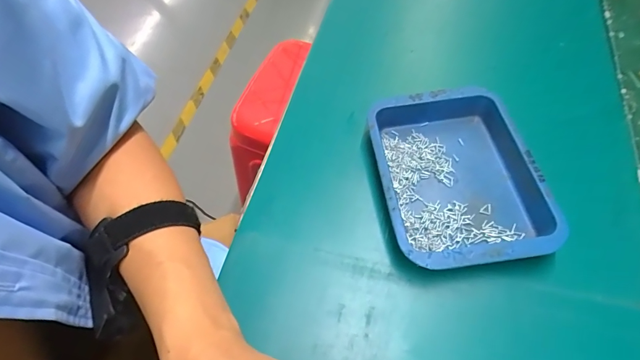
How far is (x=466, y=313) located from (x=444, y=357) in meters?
0.034

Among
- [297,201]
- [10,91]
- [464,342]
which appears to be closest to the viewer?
[10,91]

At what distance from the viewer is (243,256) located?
28.5 cm

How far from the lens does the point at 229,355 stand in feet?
0.696

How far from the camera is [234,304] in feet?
0.865

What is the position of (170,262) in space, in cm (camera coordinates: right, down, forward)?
(-9.6, 5.3, 24.0)

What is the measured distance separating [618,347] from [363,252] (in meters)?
0.172

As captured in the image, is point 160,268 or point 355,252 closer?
point 160,268

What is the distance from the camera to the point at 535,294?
261mm

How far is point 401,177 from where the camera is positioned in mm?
309

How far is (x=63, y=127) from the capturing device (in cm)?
21.5

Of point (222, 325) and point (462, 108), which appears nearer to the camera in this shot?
point (222, 325)

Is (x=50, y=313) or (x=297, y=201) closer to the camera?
(x=50, y=313)

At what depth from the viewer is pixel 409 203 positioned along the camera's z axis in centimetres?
29.9

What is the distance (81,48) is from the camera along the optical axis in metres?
0.232

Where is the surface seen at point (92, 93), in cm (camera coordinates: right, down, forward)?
(-14.2, -5.4, 23.4)

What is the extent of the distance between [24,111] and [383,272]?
0.243m

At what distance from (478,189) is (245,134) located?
1.622 ft

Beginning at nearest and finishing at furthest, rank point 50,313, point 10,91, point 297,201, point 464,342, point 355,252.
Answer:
point 10,91
point 50,313
point 464,342
point 355,252
point 297,201

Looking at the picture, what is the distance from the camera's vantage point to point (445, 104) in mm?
333

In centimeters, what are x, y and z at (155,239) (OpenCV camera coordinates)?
(-11.0, 4.0, 25.0)

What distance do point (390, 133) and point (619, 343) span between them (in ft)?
0.718

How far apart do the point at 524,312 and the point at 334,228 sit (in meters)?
0.145
